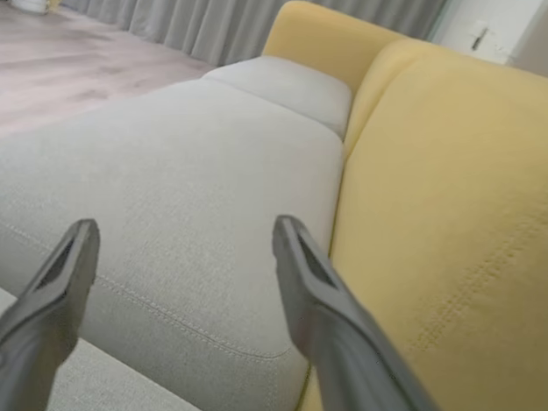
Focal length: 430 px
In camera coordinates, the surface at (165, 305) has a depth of 19 inches.
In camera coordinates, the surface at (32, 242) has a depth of 18 inches.
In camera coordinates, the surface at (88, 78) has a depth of 82 inches.
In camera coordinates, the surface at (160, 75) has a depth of 104 inches.
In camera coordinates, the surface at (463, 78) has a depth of 28 inches.
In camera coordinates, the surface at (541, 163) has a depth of 14 inches.
